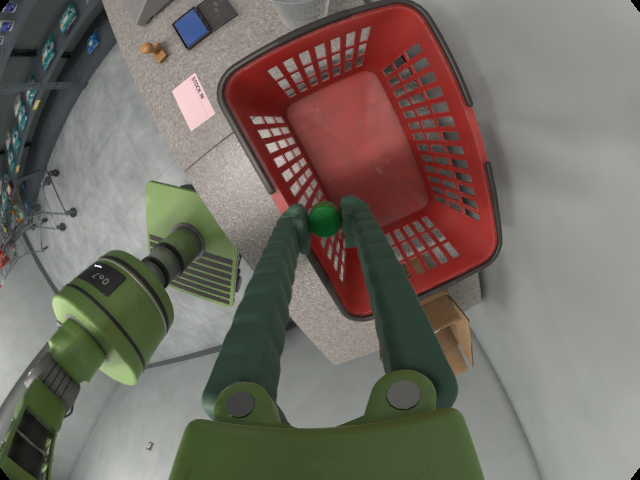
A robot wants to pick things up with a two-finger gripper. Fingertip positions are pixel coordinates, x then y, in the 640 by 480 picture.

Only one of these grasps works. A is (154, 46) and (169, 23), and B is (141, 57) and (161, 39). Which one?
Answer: B

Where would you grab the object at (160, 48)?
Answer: [[143, 60], [160, 38]]

